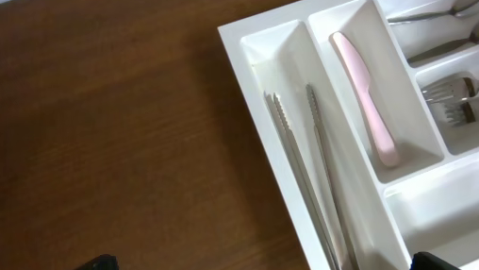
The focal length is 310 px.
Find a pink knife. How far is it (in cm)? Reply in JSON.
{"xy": [353, 61], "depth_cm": 37.1}
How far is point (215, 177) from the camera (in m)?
0.35
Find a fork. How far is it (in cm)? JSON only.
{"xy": [468, 112], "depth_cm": 37.1}
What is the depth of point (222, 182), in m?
0.35
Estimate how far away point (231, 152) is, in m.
0.36
